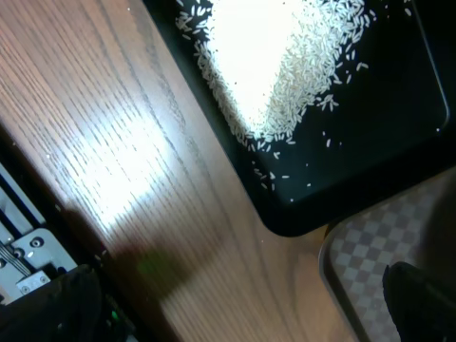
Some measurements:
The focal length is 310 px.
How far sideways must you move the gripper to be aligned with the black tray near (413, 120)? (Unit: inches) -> 5.6 right
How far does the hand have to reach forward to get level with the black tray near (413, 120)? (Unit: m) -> 0.175
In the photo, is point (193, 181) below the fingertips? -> no
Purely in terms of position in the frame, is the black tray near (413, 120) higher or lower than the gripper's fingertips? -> higher
